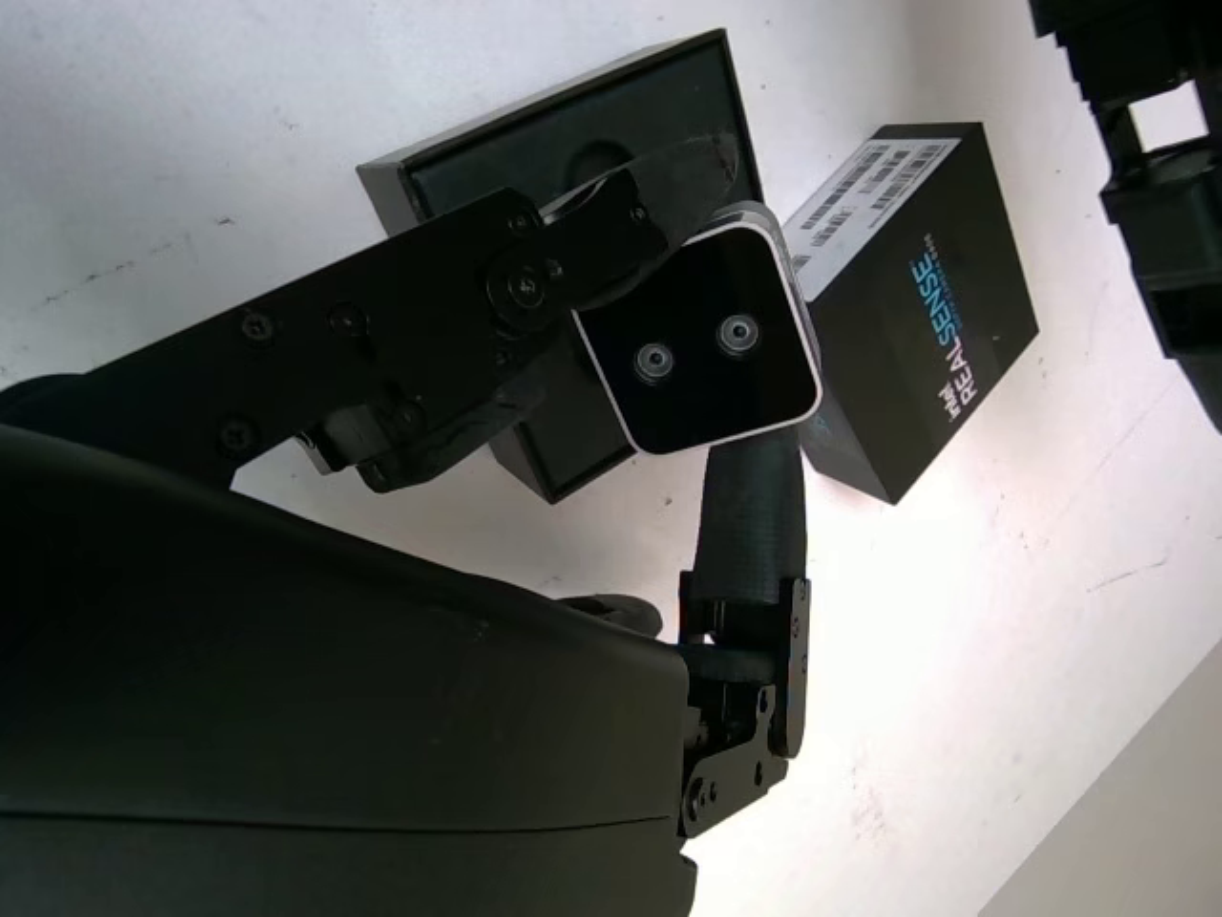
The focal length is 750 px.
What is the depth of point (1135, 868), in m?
0.64
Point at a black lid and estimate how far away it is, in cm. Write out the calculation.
Position in the image: (915, 306)
Edges: (899, 127), (926, 466)
Size in the image = sqrt((926 - 899)^2 + (466 - 127)^2) = 340 px
True size: about 11.7 cm
Distance = focal length * true size / size in the image = 750 * 11.7 / 340 = 25.8 cm
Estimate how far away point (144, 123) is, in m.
0.16
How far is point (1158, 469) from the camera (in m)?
0.48
